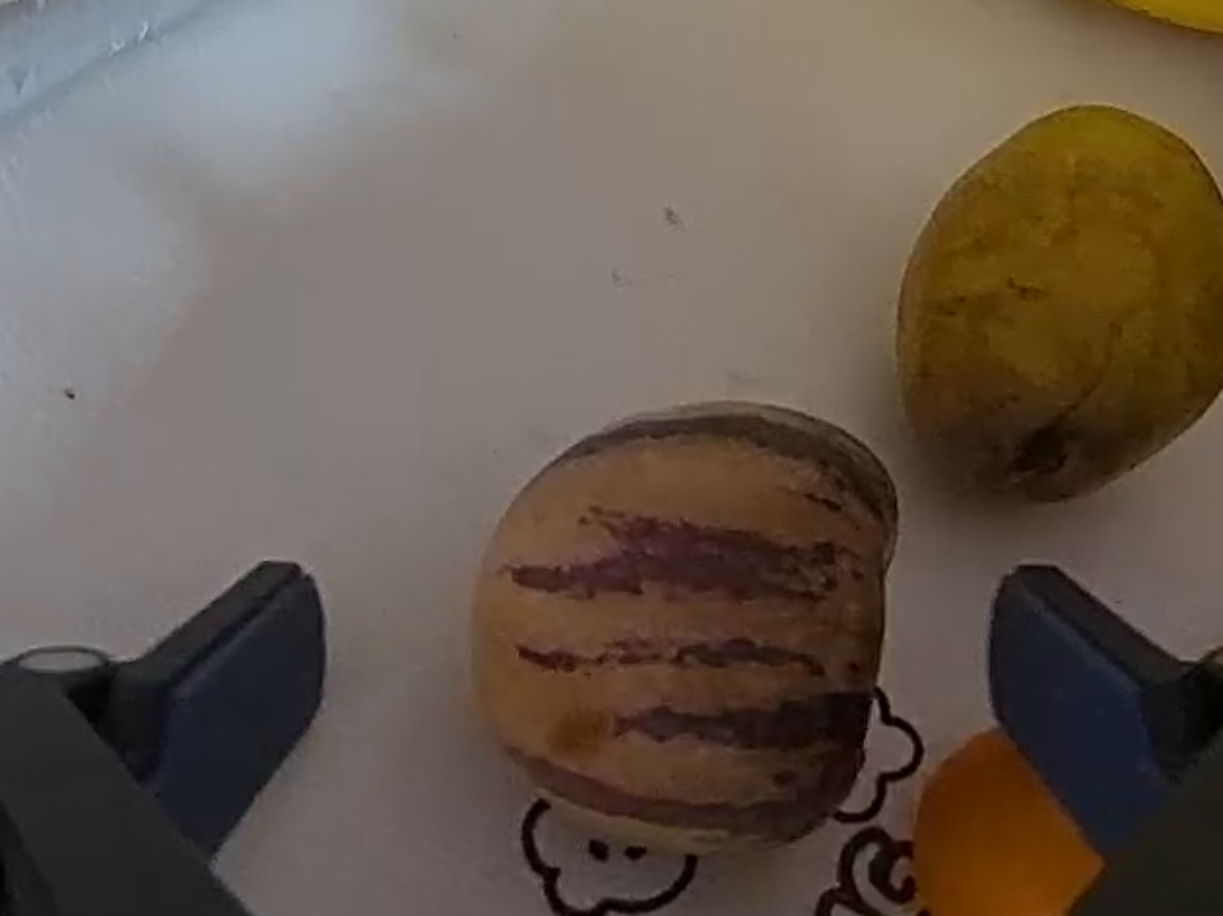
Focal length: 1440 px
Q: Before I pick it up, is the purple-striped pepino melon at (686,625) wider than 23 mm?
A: Yes.
